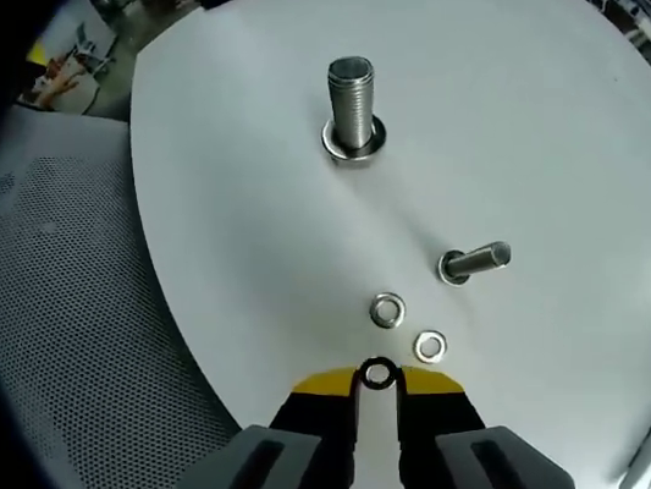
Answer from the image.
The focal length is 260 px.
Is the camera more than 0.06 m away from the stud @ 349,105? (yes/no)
Yes.
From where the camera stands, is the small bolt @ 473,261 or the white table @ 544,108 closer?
The small bolt.
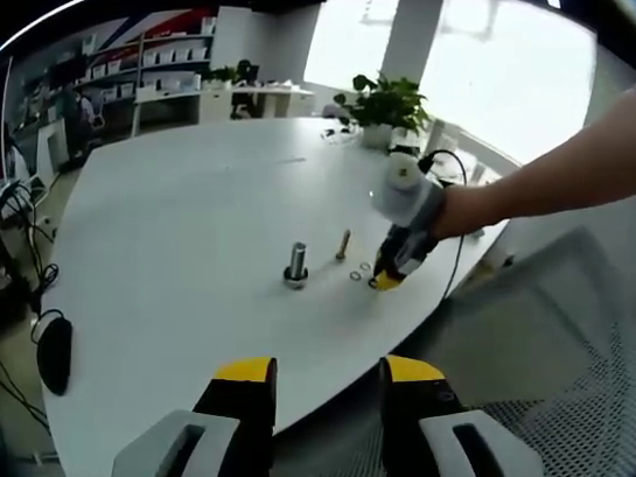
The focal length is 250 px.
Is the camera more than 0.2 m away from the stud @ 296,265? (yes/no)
Yes.
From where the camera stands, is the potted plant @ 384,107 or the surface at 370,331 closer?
The surface at 370,331.
